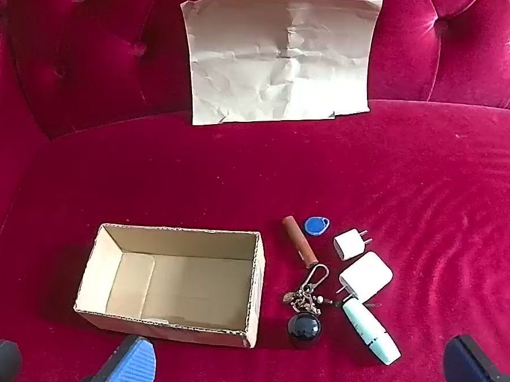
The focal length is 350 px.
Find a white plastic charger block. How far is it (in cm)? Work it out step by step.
Location: (367, 276)
Endpoints: (349, 292), (383, 261)
Size in the image = √((383 − 349)² + (292 − 261)²) = 46 px
Physical size ≈ 5.6 cm
Depth = focal length × physical size ÷ size in the image = 350 × 5.6 ÷ 46 = 42.6 cm
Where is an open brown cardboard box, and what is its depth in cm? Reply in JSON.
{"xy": [172, 280], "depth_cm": 42.3}
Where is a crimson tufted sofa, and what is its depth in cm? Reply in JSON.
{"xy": [480, 195], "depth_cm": 49.0}
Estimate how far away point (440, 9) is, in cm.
47.7
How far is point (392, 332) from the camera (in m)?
0.396
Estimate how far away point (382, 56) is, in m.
0.544
